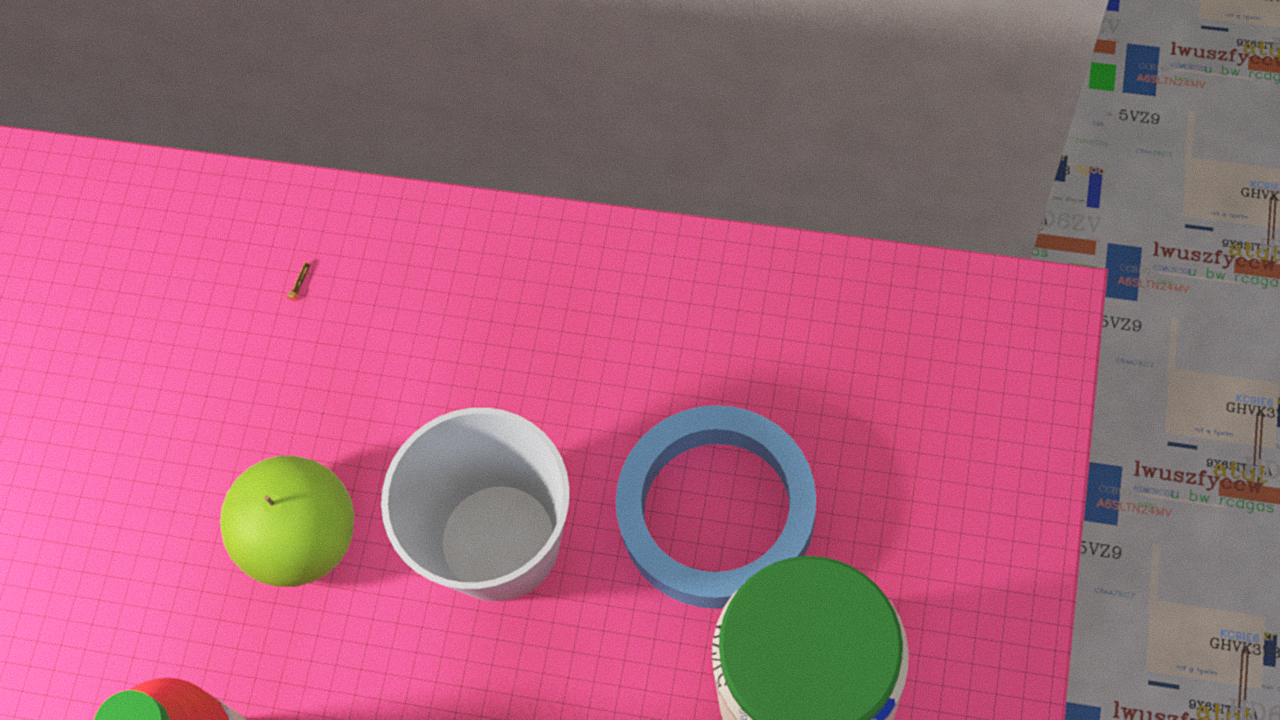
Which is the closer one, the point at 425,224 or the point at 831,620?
the point at 831,620

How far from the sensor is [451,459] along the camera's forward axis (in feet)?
3.027

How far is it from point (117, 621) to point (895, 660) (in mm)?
416

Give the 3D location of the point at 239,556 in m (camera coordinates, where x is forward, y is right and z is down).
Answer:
(0.909, -0.200, 0.098)

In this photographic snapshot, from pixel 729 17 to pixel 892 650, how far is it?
0.737 m

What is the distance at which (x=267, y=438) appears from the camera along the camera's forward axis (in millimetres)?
982

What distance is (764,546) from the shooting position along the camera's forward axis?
3.083 ft

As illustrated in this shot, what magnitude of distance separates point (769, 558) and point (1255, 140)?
1.136m

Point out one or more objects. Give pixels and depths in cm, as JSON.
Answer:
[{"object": "jar", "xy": [809, 645], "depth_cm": 79.8}]

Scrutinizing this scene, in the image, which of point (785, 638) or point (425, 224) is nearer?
point (785, 638)

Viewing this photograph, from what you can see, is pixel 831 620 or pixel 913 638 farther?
pixel 913 638

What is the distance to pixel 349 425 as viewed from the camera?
981 mm

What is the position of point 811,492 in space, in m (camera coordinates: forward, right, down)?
(0.924, 0.087, 0.067)

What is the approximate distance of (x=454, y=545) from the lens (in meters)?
0.948

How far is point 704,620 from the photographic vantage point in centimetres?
92.8

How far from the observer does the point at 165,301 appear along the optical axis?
101.7cm

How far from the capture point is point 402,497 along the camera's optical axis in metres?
0.898

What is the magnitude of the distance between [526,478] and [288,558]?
12.7 cm
